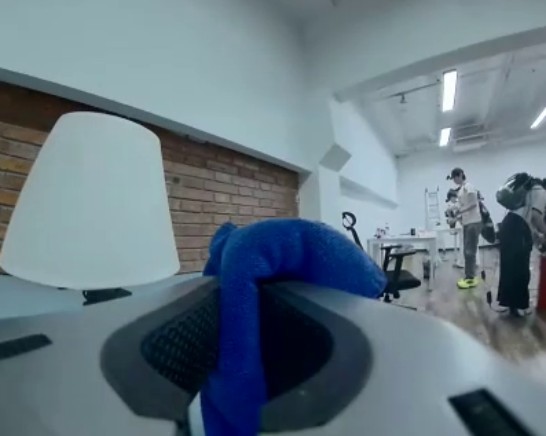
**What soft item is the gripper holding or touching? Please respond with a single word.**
Cloth

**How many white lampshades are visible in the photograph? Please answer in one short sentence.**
There is one white lampshade visible.

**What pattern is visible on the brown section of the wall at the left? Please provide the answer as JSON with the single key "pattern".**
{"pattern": "brick"}

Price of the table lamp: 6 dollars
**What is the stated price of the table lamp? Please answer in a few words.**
6 dollars

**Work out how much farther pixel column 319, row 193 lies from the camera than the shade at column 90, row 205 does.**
1.52 m

